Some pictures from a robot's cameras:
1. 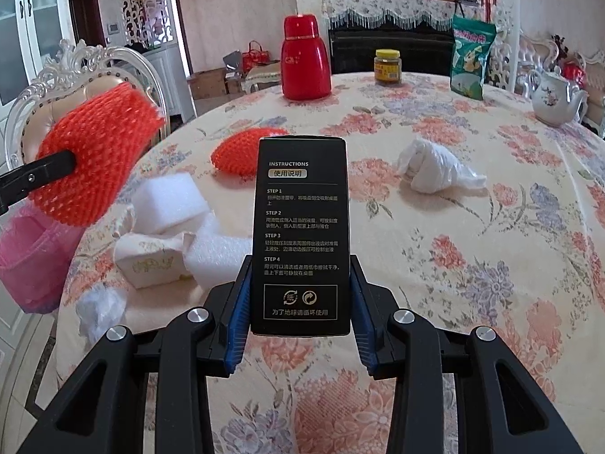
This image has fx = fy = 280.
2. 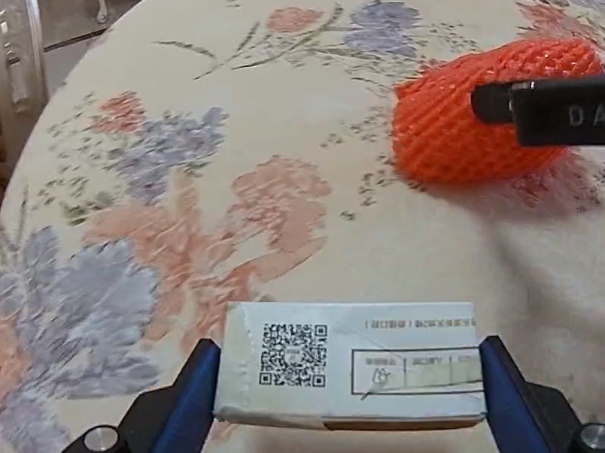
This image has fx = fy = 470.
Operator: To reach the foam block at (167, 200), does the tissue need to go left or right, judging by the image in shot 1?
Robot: Left
